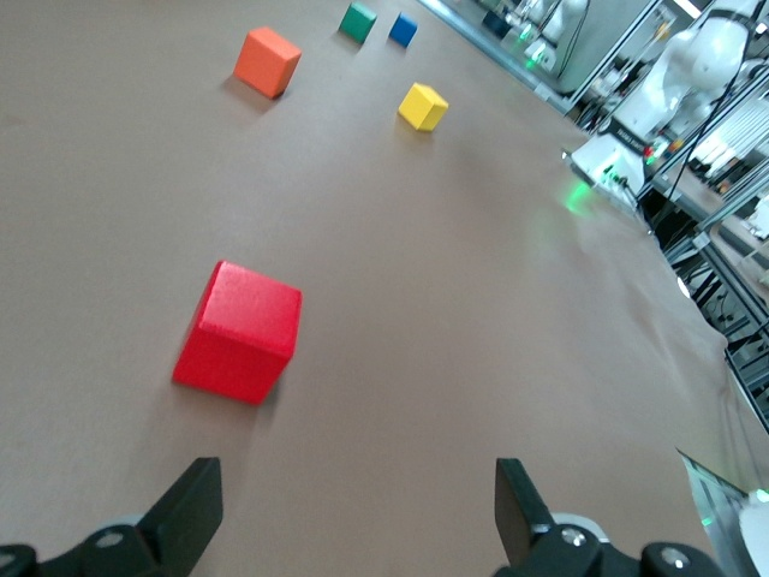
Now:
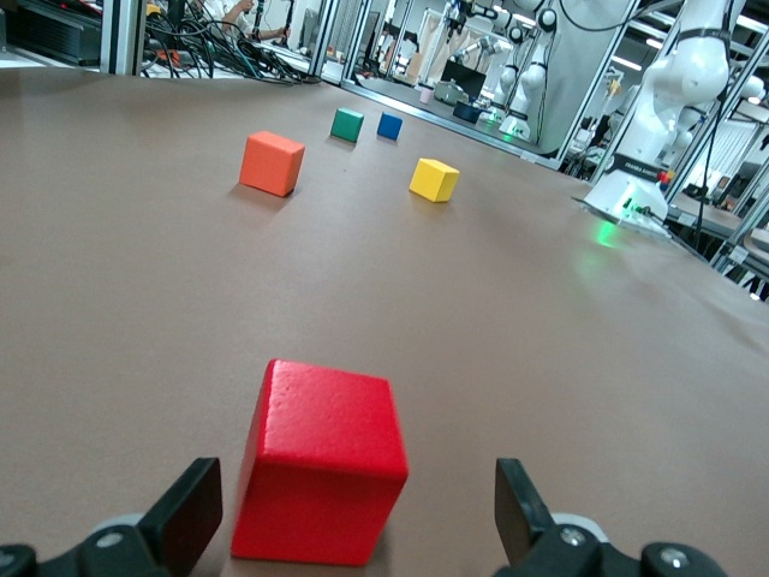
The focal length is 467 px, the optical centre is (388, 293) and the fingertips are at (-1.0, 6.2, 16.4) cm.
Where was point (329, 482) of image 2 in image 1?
[240, 349]
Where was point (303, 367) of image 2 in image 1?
[241, 270]
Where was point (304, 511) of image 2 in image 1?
[222, 363]
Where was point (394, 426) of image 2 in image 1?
[294, 324]
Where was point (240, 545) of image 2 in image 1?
[179, 375]
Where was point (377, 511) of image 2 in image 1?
[269, 374]
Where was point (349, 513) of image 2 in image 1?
[251, 371]
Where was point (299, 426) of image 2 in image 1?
[228, 310]
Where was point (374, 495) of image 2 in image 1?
[268, 364]
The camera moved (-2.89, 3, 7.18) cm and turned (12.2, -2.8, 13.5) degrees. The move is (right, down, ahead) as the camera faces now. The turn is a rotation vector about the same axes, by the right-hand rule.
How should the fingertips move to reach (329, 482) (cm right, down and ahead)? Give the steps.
Match in image 1: (240, 349)
Lens distortion: small
Without the rotation = (240, 349) rotated by (-12.2, 2.8, -13.5) degrees = (287, 484)
Shift in x = 287 - 329 = -42 px
Pixels from centre = 287 - 388 = -101 px
Depth = (focal length * move right - pixels from centre * move ahead) / shift = (467 * (-2.89) - (-101) * 7.18) / (-42) = (-1349.63 - (-725.18)) / (-42) = -624.45 / (-42) = 14.9 cm
Right of the camera = (x - centre x) * depth / focal length = (329 - 388) * 14.9 / 467 = -1.9 cm
Down from the camera = (y - centre y) * depth / focal length = (482 - 293) * 14.9 / 467 = 6.0 cm
Offset = (right, down, depth) - fingertips = (-1.9, 6.0, 14.9) - (-1.0, 6.2, 16.4) = (-0.9, -0.2, -1.5) cm
If I closed now, would that point be between the fingertips? yes
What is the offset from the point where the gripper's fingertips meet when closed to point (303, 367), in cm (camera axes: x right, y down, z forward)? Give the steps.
Match in image 1: (241, 270)
Lens distortion: small
Without the rotation = (241, 270) rotated by (-12.2, 2.8, -13.5) degrees = (273, 402)
Shift in y = 402 - 367 = 35 px
Pixels from centre = 402 - 293 = 109 px
Depth = (focal length * move down - pixels from centre * move ahead) / shift = (467 * 3 - 109 * 7.18) / 35 = (1401 - 782.62) / 35 = 618.38 / 35 = 17.7 cm
Right of the camera = (x - centre x) * depth / focal length = (303 - 388) * 17.7 / 467 = -3.2 cm
Down from the camera = (y - centre y) * depth / focal length = (367 - 293) * 17.7 / 467 = 2.8 cm
Offset = (right, down, depth) - fingertips = (-3.2, 2.8, 17.7) - (-1.0, 6.2, 16.4) = (-2.2, -3.4, 1.3) cm
If I closed now, would that point be between the fingertips? no
